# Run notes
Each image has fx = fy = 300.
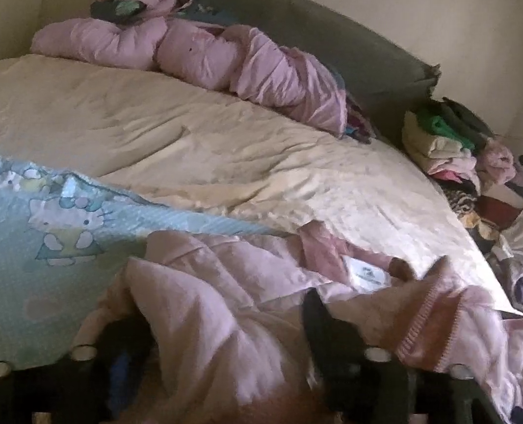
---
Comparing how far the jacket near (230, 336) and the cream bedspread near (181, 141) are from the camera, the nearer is the jacket.
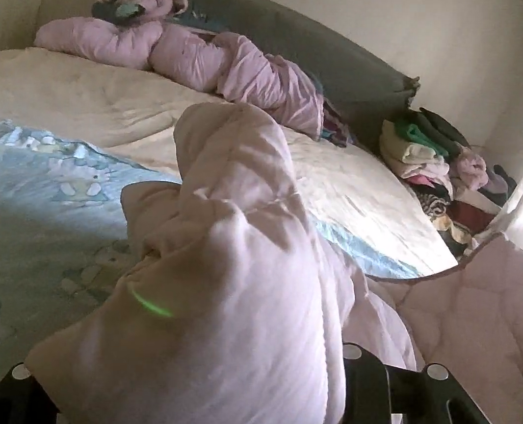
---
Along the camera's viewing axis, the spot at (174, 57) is 1093 mm out.
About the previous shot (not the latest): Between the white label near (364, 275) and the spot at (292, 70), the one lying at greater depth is the spot at (292, 70).
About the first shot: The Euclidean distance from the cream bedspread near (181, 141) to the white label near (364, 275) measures 438 mm.
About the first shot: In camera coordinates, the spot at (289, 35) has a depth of 1507 mm.
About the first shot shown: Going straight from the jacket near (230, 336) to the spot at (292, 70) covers 1127 mm.
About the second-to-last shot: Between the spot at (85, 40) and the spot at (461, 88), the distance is 2369 mm.
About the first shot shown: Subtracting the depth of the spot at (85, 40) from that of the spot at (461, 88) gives 902 mm.
